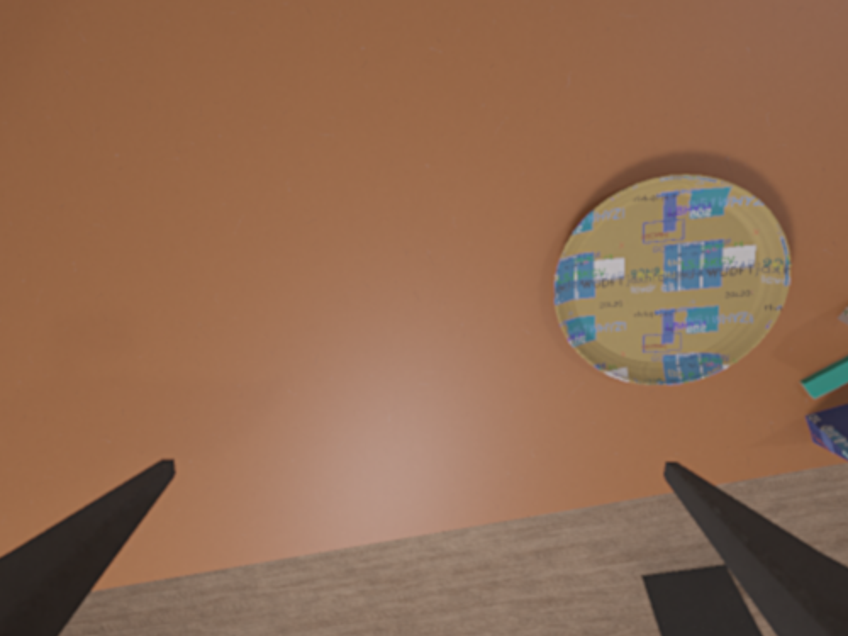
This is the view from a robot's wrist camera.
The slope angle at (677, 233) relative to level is 0 degrees.
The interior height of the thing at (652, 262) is 9 mm.
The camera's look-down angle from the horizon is 66 degrees.
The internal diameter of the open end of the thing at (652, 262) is 150 mm.
